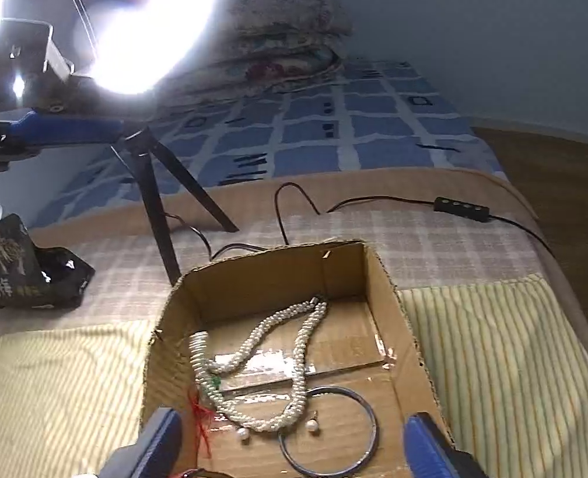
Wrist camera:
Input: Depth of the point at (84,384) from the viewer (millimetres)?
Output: I'd say 287 millimetres.
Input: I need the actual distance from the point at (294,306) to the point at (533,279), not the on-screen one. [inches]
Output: The distance is about 9.3 inches.
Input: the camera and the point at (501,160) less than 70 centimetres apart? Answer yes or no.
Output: no
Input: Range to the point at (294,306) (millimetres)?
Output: It's roughly 307 millimetres from the lens.
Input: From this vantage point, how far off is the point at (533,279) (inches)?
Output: I'd estimate 11.7 inches.
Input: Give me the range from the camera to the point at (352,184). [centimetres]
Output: That's 49.1 centimetres.
